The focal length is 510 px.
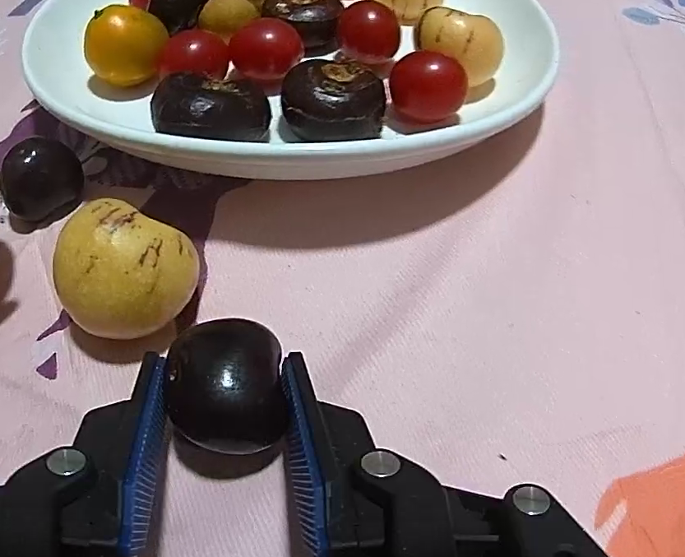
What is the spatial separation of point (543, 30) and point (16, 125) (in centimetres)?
25.9

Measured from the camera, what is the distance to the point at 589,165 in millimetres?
198

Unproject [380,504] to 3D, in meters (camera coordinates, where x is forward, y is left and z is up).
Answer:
(0.076, -0.007, -0.036)

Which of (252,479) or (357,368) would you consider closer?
(252,479)

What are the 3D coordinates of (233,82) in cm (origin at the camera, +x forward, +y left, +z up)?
(17.0, 3.7, 7.1)

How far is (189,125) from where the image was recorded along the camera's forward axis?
15.2 cm

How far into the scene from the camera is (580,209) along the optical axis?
18.3 centimetres

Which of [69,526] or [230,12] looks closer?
[69,526]

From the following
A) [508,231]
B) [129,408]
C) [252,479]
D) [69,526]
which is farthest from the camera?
[508,231]

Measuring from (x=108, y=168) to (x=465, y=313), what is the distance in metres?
0.15

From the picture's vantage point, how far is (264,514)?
0.12 meters

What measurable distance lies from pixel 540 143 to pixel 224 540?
19.1cm

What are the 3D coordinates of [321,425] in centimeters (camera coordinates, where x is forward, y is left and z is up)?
(9.2, 0.3, -2.7)

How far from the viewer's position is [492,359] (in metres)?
0.15

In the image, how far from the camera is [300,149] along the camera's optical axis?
138 mm

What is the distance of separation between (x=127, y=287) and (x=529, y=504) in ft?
0.35

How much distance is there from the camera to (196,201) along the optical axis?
0.18 meters

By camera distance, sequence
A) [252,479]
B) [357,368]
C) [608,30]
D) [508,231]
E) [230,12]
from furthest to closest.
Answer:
[608,30]
[230,12]
[508,231]
[357,368]
[252,479]

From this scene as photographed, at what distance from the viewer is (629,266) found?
168 millimetres

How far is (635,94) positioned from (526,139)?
103 millimetres

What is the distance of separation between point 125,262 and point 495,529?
0.10 m

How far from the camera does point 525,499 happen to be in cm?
7.4

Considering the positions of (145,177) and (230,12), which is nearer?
(145,177)
